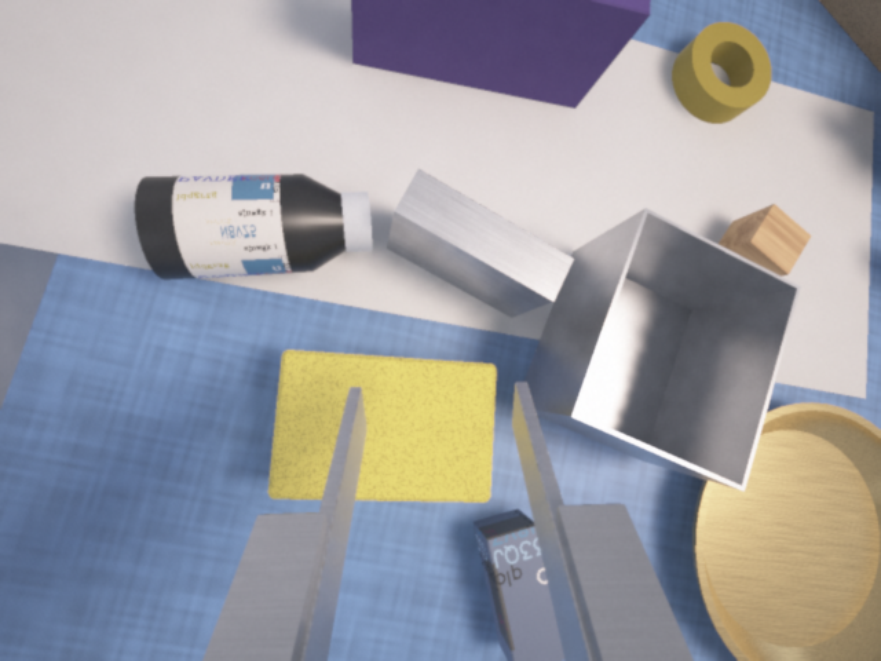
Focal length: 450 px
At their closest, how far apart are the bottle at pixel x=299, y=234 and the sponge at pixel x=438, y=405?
1.5 inches
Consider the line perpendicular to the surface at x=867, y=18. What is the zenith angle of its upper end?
90°
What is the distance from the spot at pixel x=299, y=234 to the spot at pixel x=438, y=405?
4.0 inches
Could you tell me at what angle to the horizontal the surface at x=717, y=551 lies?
0°
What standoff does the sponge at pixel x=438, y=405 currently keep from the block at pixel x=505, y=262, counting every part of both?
1.4 inches
